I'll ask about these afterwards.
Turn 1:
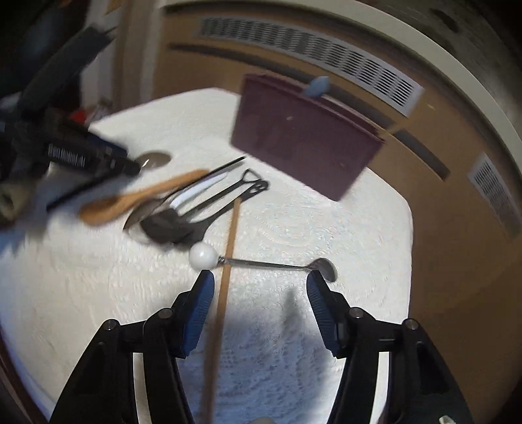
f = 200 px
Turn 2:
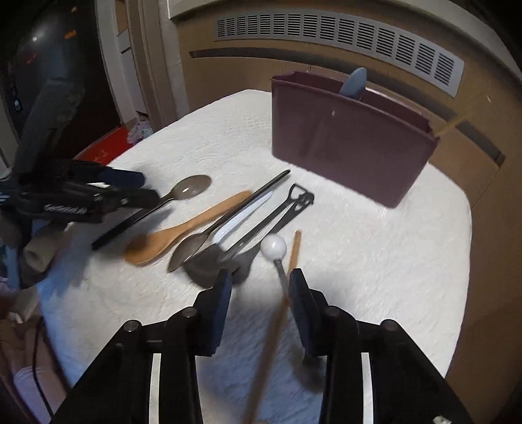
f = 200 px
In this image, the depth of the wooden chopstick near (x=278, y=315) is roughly 0.14 m.
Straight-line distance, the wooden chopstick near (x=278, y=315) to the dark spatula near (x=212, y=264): 0.07 m.
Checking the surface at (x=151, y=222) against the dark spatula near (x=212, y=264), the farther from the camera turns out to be the surface at (x=151, y=222).
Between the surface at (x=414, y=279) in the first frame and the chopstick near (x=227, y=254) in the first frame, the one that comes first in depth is the chopstick near (x=227, y=254) in the first frame.
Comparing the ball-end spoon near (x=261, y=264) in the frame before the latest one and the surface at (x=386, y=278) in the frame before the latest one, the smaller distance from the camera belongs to the ball-end spoon near (x=261, y=264) in the frame before the latest one.
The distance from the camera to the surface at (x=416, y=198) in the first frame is 0.35 m.
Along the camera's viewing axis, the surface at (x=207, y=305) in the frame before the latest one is 0.10 m out.
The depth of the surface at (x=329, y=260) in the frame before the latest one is 0.19 m.
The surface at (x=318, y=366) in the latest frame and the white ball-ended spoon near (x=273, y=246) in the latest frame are 0.10 m apart.
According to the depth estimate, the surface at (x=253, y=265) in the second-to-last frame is 0.16 m from the camera.
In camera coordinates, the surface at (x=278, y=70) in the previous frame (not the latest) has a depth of 0.36 m.
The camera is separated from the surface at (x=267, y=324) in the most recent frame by 0.14 m.
